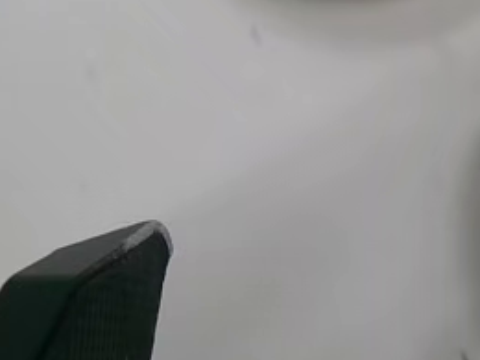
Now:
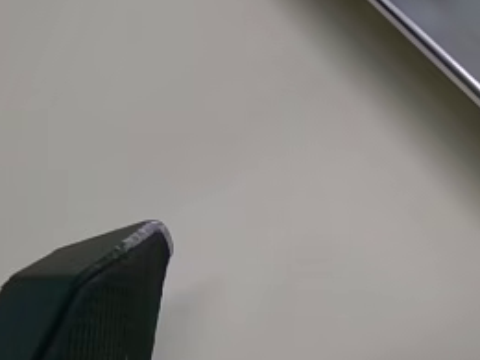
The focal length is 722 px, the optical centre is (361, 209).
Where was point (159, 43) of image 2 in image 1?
out of view
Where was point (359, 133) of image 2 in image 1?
out of view
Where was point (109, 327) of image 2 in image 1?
on the gripper
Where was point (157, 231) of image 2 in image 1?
on the gripper
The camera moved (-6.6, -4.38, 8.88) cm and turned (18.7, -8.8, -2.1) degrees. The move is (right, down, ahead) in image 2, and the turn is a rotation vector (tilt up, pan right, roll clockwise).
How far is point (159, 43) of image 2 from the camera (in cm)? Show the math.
Same point in image 1: out of view, so can't triangulate
Depth by eye ≈ 16.8 cm
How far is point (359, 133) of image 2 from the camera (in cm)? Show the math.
Same point in image 1: out of view, so can't triangulate
Depth by eye ≈ 15.4 cm
